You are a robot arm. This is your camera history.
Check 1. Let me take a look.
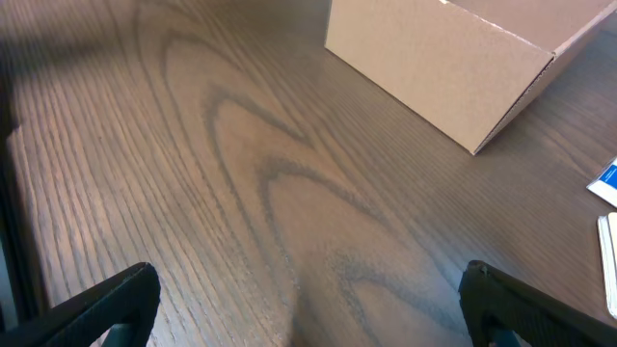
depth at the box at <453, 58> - 23.2 centimeters
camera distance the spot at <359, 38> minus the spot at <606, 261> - 8.1 centimeters
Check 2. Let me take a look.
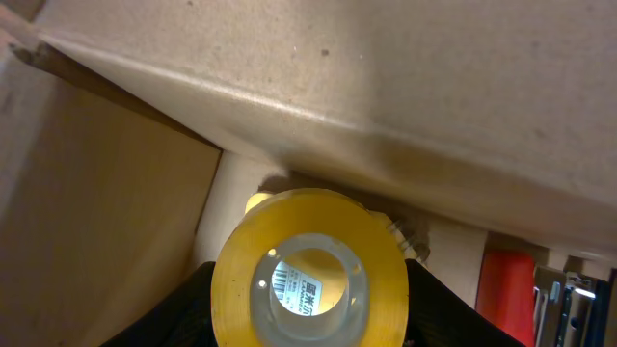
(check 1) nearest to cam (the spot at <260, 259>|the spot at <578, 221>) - The spot at <260, 259>
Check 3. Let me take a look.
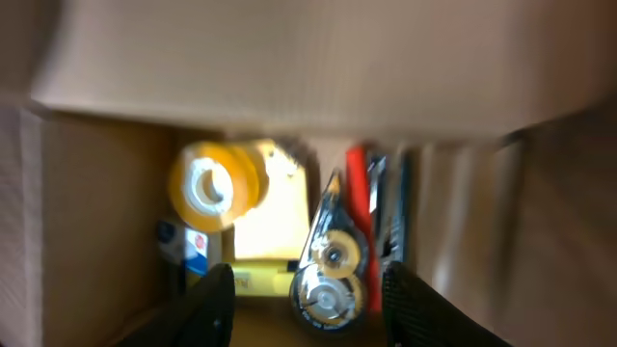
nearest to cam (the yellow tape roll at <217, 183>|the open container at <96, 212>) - The open container
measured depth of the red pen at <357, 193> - 19.9 centimeters
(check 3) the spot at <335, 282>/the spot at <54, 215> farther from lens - The spot at <335, 282>
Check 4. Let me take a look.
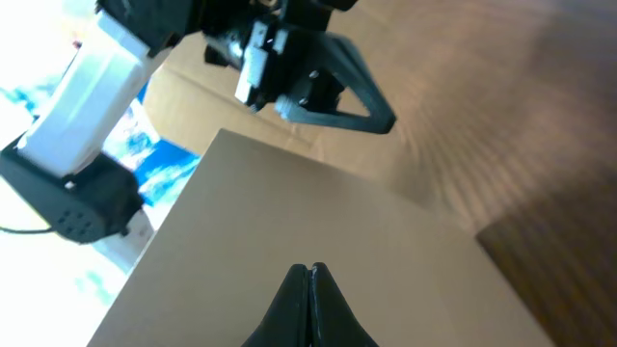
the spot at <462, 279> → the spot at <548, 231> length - 8.2 centimeters
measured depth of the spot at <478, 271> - 21.5 centimeters
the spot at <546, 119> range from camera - 25.7 centimeters
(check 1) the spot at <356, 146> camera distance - 26.7 centimeters
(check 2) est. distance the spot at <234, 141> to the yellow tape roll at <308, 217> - 4.5 centimeters
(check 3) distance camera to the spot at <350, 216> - 19.8 centimeters
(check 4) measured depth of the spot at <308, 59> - 22.4 centimeters
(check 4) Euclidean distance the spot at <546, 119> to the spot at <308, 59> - 20.3 centimeters
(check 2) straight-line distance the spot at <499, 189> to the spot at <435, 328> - 3.4 centimeters
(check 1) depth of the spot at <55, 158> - 23.8 centimeters
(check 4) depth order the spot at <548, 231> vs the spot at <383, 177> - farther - The spot at <383, 177>
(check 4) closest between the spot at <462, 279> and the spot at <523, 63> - The spot at <462, 279>
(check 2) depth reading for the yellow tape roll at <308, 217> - 8.0 centimeters
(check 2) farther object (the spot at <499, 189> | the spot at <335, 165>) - The spot at <335, 165>
